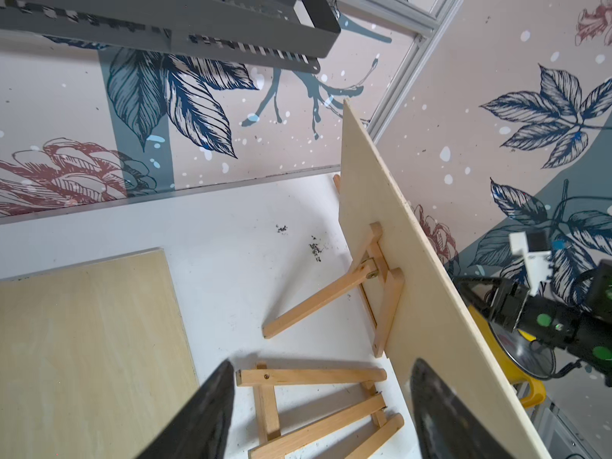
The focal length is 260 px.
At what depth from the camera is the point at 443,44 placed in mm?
596

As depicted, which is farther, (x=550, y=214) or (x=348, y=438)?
(x=550, y=214)

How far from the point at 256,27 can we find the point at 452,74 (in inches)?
21.01

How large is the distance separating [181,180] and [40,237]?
0.243 m

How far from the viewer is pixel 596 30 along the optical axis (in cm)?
38.6

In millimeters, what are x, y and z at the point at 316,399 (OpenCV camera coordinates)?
(19, 263, 432)

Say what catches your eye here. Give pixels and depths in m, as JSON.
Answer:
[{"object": "prop leg", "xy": [314, 303], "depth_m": 0.405}, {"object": "standing easel", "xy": [377, 274], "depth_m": 0.365}]

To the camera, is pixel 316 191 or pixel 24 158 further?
pixel 316 191

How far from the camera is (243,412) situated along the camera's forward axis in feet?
1.274

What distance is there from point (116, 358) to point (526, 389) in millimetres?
686

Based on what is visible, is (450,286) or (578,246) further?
(578,246)

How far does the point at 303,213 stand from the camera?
26.18 inches

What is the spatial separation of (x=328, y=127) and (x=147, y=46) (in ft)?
1.716

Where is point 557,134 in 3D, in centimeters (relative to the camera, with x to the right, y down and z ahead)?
(47.4, -16.6, 45.2)

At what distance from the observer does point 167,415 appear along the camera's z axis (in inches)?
13.66

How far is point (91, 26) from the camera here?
0.227 m

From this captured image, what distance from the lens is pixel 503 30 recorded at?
49.2cm

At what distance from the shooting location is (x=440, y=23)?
1.881 ft
